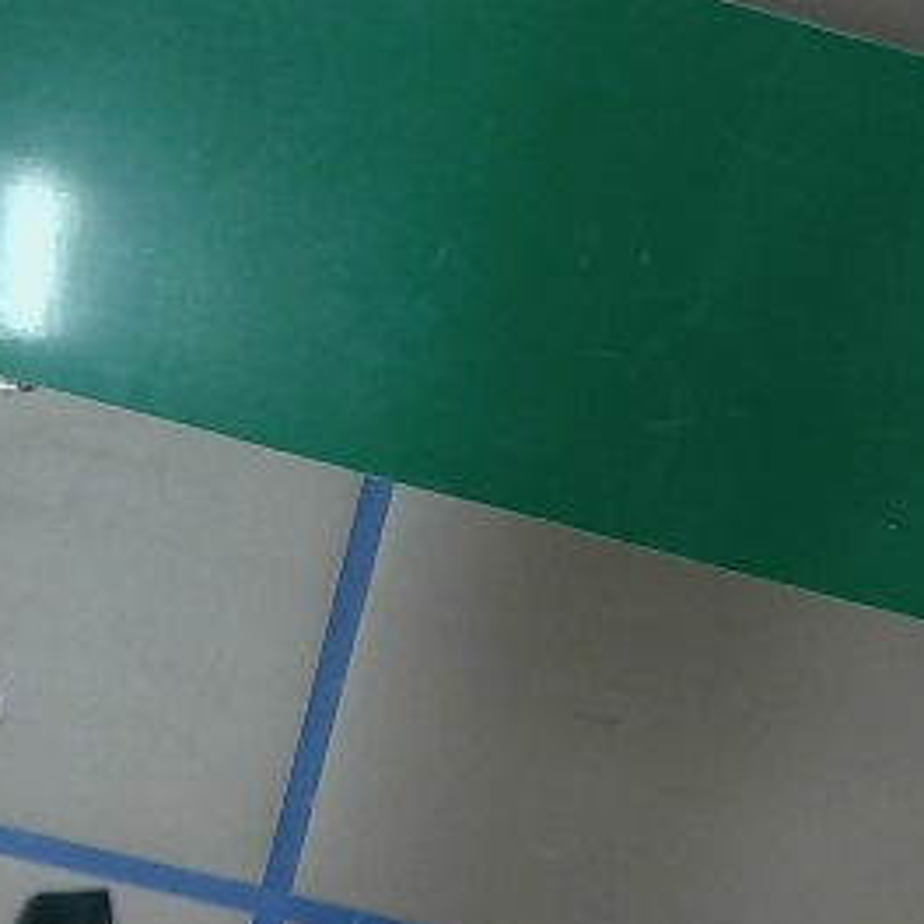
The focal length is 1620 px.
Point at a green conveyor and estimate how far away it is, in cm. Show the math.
Location: (61, 103)
Opposite edges: (596, 530), (733, 5)
Size in the image = sqrt((733 - 596)^2 + (530 - 5)^2) = 543 px
Real size: about 14.6 cm
Depth = focal length * real size / size in the image = 1620 * 14.6 / 543 = 43.6 cm
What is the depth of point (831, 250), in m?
0.435
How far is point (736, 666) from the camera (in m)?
0.522
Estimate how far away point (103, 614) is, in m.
0.521
